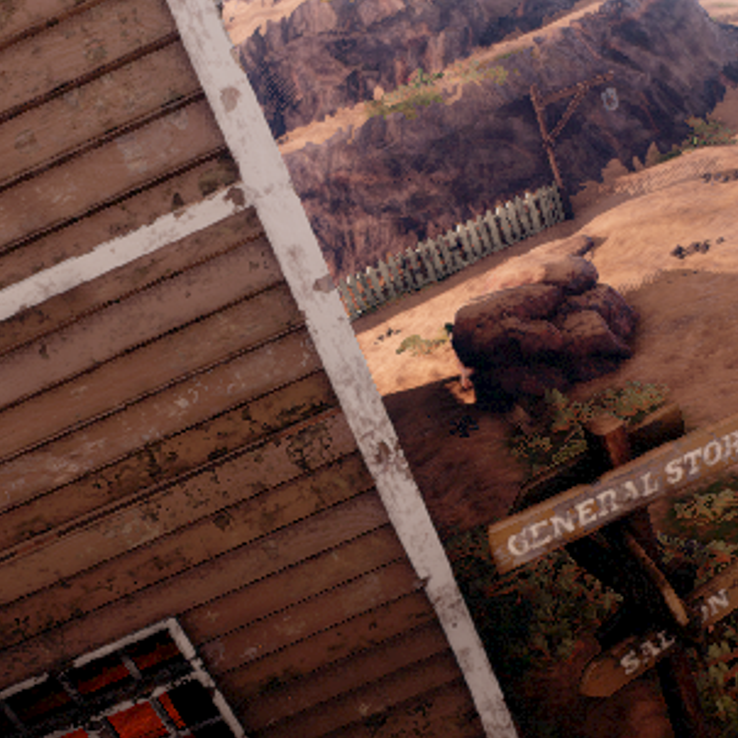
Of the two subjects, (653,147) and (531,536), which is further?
(653,147)

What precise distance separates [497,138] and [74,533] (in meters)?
19.3

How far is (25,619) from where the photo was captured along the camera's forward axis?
358 cm

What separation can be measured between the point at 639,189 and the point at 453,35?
865 cm

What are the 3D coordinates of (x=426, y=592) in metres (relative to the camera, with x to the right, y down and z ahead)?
(0.29, 1.16, 3.94)

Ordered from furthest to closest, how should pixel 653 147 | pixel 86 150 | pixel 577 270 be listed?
1. pixel 653 147
2. pixel 577 270
3. pixel 86 150

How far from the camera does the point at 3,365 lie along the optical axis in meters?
3.24

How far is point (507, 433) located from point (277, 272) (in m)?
8.24

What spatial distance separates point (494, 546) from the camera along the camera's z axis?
3783 mm

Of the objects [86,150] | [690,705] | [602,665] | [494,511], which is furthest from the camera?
[494,511]

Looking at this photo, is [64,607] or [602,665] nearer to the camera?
[64,607]

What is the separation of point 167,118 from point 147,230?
1.42 feet

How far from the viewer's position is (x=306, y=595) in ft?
12.5

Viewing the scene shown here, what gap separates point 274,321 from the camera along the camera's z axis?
341 centimetres

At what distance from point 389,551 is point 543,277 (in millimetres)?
9529

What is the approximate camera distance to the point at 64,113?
9.96 ft

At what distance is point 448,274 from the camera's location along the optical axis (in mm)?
18695

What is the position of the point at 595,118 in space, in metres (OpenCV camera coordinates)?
(5.74, -6.31, 21.45)

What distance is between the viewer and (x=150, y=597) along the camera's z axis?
12.1ft

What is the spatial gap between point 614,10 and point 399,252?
36.7ft

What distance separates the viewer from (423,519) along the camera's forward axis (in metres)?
3.82

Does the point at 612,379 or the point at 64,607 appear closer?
the point at 64,607

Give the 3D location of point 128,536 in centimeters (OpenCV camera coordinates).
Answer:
(-114, 80, 355)
